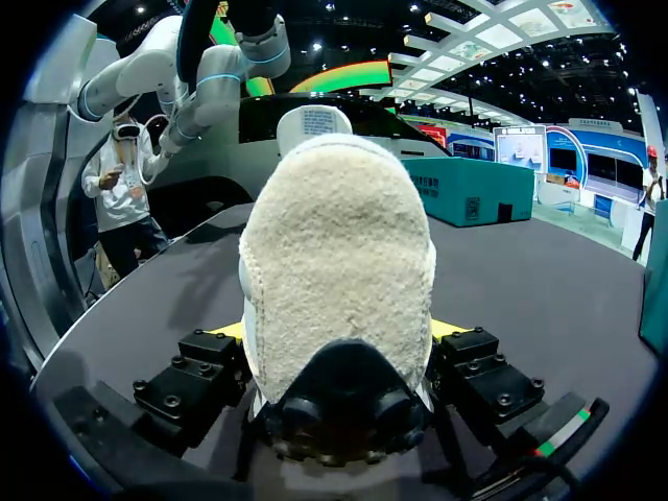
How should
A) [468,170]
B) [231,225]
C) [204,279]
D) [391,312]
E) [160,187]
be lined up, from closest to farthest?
[391,312] → [204,279] → [468,170] → [231,225] → [160,187]

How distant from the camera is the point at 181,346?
0.201 ft

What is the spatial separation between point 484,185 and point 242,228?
0.55 meters

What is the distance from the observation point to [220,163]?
2.32m

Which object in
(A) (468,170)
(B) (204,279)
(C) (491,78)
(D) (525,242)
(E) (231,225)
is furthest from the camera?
(C) (491,78)

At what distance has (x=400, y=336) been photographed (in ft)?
0.20

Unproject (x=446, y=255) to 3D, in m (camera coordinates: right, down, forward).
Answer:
(0.148, 0.021, 0.279)

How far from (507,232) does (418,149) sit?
2.66 m

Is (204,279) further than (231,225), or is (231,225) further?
(231,225)

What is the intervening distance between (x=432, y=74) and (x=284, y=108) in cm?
591.5

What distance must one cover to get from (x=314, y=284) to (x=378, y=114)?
293.4 cm

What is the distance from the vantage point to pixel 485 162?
361mm

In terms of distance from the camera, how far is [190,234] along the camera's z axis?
495mm

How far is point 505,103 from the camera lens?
465.6 cm

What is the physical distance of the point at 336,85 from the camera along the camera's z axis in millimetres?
4959

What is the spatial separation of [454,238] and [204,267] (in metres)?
0.40

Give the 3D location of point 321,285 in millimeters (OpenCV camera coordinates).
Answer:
(-5, 13, 61)

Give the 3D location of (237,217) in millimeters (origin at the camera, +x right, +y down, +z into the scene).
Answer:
(-312, -69, 632)

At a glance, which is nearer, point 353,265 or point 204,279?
point 353,265

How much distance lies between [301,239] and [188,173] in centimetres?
302.3

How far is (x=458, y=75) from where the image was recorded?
15.534ft

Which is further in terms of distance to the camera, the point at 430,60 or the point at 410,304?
the point at 430,60

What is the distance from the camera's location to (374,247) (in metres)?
0.06
